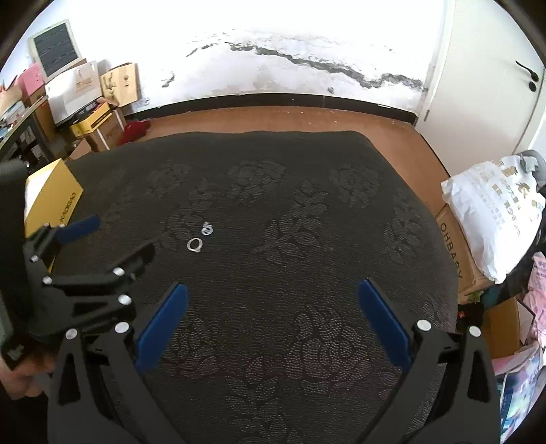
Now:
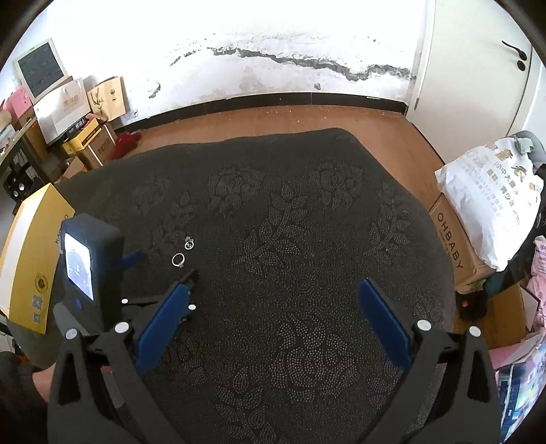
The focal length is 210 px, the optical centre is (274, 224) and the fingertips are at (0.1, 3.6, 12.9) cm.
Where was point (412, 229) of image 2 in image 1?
[422, 233]
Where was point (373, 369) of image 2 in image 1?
[384, 362]
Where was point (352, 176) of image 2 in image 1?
[369, 178]
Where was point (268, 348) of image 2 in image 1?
[285, 337]
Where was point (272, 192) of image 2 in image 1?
[293, 186]
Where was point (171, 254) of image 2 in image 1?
[186, 239]
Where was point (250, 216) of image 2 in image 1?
[271, 207]
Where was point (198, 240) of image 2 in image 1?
[217, 227]
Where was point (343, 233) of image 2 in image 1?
[359, 231]
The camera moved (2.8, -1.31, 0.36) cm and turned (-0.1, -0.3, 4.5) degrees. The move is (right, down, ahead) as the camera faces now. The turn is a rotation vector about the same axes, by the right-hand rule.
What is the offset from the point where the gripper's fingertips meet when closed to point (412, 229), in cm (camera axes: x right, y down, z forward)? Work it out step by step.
In image 1: (422, 233)
Lens distortion: too large to triangulate
Depth ≈ 26.0 cm
Right of the camera ≈ 20.2 cm
Down from the camera ≈ 0.8 cm
From the fingertips = (right, down, depth) - fingertips = (20.2, 0.8, 26.0) - (0.1, 3.6, 12.9) = (20.1, -2.8, 13.1) cm
Between the fingers? no
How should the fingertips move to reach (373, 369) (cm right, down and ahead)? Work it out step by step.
In image 1: (384, 362)
Lens distortion: too large to triangulate
Depth ≈ 16.8 cm
Right of the camera ≈ 10.8 cm
Down from the camera ≈ 15.7 cm
From the fingertips = (right, down, depth) - fingertips = (10.8, 15.7, 16.8) - (0.1, 3.6, 12.9) = (10.7, 12.1, 3.9) cm
Between the fingers? no
